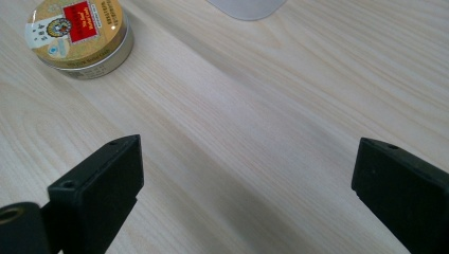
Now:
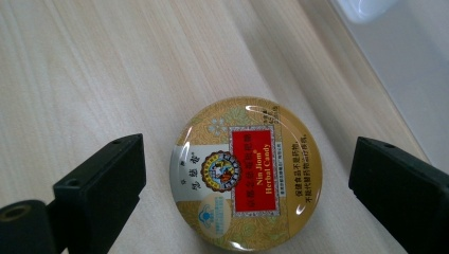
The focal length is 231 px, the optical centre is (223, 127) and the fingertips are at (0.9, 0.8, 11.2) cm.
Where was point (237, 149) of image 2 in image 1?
[68, 15]
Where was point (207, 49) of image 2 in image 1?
out of view
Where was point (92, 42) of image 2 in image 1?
out of view
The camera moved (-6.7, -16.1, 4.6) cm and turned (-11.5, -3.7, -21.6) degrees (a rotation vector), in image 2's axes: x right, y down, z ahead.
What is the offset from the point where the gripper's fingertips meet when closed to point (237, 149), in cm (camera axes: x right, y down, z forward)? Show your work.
Same point in image 1: (68, 15)
Lens distortion: small
With the camera's turn undone = (68, 15) rotated by (11.5, 3.7, 21.6) degrees = (133, -98)
Shift in y = -98 - 149 = -247 px
Pixels from centre = -98 - 127 = -225 px
Depth = (focal length * move down - pixels from centre * move ahead) / shift = (231 * (-16.1) - (-225) * 4.6) / (-247) = (-3719.1 - (-1035)) / (-247) = -2684.1 / (-247) = 10.9 cm
Right of the camera = (x - centre x) * depth / focal length = (237 - 223) * 10.9 / 231 = 0.7 cm
Down from the camera = (y - centre y) * depth / focal length = (149 - 127) * 10.9 / 231 = 1.0 cm
Offset = (right, down, depth) - fingertips = (0.7, 1.0, 10.9) - (0.9, 0.8, 11.2) = (-0.2, 0.2, -0.3) cm
Between the fingers? yes
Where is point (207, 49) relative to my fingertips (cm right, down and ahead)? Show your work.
Same point in image 1: out of view, so can't triangulate
Depth by eye ~ 13.7 cm
Right of the camera = (x - centre x) * depth / focal length = (207 - 223) * 13.7 / 231 = -0.9 cm
Down from the camera = (y - centre y) * depth / focal length = (49 - 127) * 13.7 / 231 = -4.6 cm
Offset = (right, down, depth) - fingertips = (-0.9, -4.6, 13.7) - (0.9, 0.8, 11.2) = (-1.8, -5.4, 2.5) cm
Between the fingers? no
